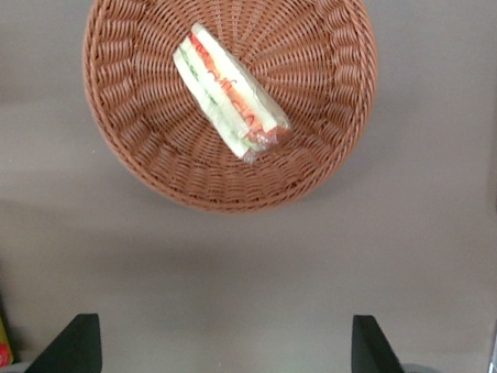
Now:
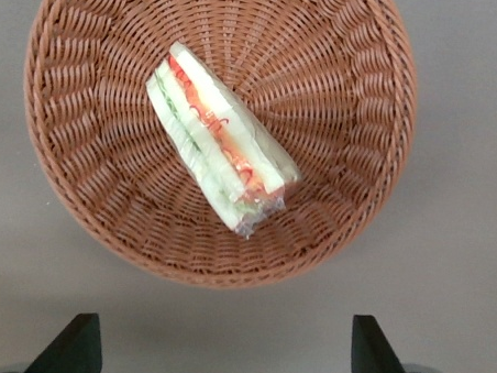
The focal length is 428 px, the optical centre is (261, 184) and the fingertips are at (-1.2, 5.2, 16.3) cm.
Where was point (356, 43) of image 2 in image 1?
[333, 23]
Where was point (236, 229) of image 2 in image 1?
[243, 157]
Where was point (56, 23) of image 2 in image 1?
[107, 9]
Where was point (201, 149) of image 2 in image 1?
[217, 102]
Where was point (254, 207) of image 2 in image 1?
[256, 142]
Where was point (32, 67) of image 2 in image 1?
[89, 43]
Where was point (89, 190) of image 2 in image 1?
[129, 138]
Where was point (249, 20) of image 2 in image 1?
[251, 5]
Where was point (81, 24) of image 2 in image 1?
[124, 10]
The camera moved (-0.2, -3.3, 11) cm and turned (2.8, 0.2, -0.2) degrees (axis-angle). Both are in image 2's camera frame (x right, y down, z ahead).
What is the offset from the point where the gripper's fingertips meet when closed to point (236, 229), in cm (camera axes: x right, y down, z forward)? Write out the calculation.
Match in image 1: (243, 157)
Lens distortion: small
Corrected for the turn = (243, 157) rotated by (-2.8, -0.2, 0.2) degrees = (242, 178)
Shift in y = 178 - 229 = -51 px
Pixels from centre = 178 - 184 = -6 px
Depth = (focal length * move down - pixels from centre * move ahead) / shift = (428 * (-3.3) - (-6) * 11) / (-51) = (-1412.4 - (-66)) / (-51) = -1346.4 / (-51) = 26.4 cm
Right of the camera = (x - centre x) * depth / focal length = (236 - 261) * 26.4 / 428 = -1.5 cm
Down from the camera = (y - centre y) * depth / focal length = (229 - 184) * 26.4 / 428 = 2.8 cm
From the fingertips = (right, down, depth) - fingertips = (-1.5, 2.8, 26.4) - (-1.2, 5.2, 16.3) = (-0.3, -2.4, 10.1) cm
Between the fingers? no
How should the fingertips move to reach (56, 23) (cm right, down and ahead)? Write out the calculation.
Match in image 1: (107, 9)
Lens distortion: small
Corrected for the turn = (107, 9) rotated by (-2.8, -0.2, 0.2) degrees = (109, 32)
Shift in x = 109 - 56 = 53 px
Pixels from centre = 109 - 261 = -152 px
Depth = (focal length * move right - pixels from centre * move ahead) / shift = (428 * (-0.2) - (-152) * 11) / 53 = (-85.6 - (-1672)) / 53 = 1586.4 / 53 = 29.9 cm
Right of the camera ≈ -14.4 cm
Down from the camera ≈ -11.3 cm
From the fingertips = (right, down, depth) - fingertips = (-14.4, -11.3, 29.9) - (-1.2, 5.2, 16.3) = (-13.2, -16.5, 13.6) cm
Between the fingers? no
